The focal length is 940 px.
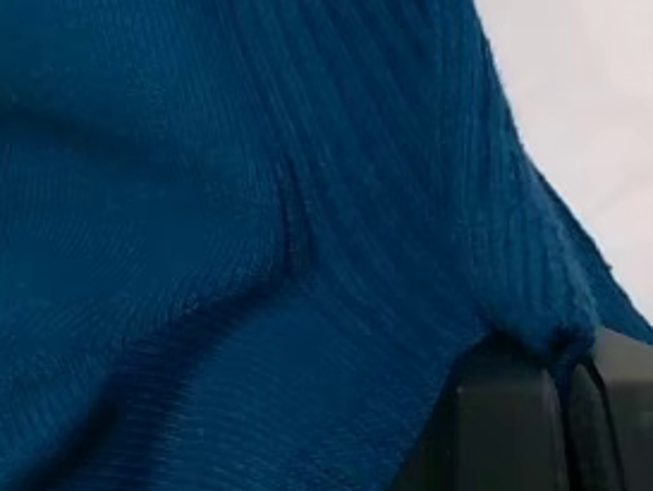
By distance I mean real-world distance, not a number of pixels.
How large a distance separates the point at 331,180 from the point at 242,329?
0.021m

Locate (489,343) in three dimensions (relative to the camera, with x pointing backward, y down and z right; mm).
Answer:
(-84, 9, 15)

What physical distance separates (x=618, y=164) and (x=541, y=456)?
0.218ft

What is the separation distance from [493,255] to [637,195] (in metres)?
0.035

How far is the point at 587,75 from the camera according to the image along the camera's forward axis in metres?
0.127

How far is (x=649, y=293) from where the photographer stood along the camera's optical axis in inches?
4.52

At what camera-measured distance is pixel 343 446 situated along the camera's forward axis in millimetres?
102

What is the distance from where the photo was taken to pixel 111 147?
125 mm

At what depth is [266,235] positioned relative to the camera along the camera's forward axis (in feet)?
0.378

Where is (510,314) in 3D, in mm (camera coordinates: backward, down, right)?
(-88, 7, 18)

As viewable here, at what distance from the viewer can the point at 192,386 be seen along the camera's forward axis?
0.361 feet

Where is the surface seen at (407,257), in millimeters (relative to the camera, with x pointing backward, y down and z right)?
(-111, 2, 10)

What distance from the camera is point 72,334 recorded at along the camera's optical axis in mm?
111

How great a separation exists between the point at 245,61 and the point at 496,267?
0.165 ft

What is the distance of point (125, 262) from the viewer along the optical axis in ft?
0.380

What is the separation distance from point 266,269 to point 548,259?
0.035 m

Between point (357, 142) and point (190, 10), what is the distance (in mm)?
32

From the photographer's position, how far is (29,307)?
115 mm
